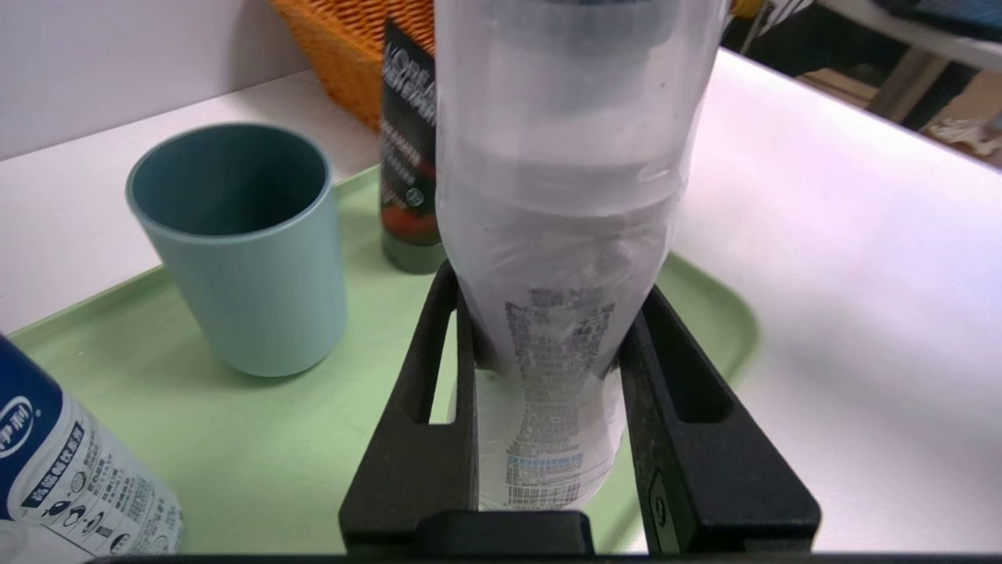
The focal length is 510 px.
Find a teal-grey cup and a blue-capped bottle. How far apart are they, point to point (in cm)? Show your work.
Teal-grey cup: at (243, 259), depth ≈ 17.9 cm
Blue-capped bottle: at (77, 471), depth ≈ 13.4 cm
Gap across the image ≈ 6.3 cm
Depth gap = 17.9 − 13.4 = 4.5 cm
Straight-line distance = √(gap across the image² + depth gap²) = √(6.3² + 4.5²) = 7.7 cm
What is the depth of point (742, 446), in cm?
9.7
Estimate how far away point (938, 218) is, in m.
0.43
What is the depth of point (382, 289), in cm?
29.9
